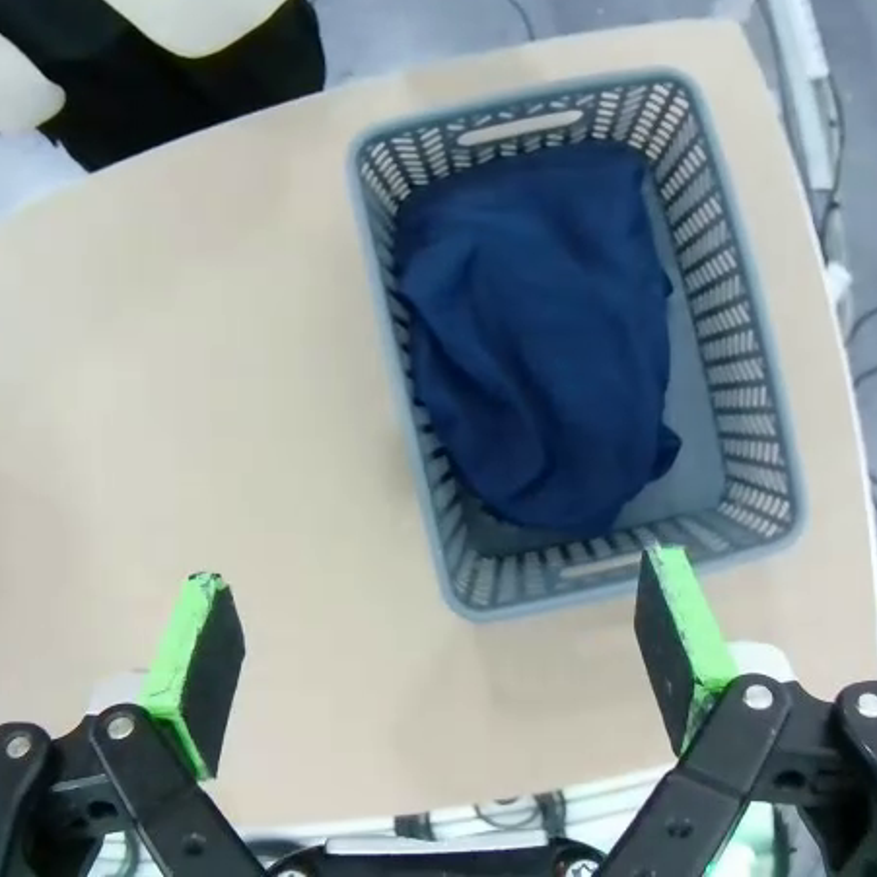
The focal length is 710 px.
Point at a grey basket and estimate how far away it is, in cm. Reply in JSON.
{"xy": [730, 498], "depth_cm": 49.8}
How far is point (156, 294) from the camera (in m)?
0.538
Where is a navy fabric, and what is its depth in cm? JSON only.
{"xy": [535, 288], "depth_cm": 45.5}
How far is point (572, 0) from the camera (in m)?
1.398
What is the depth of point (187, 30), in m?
0.577
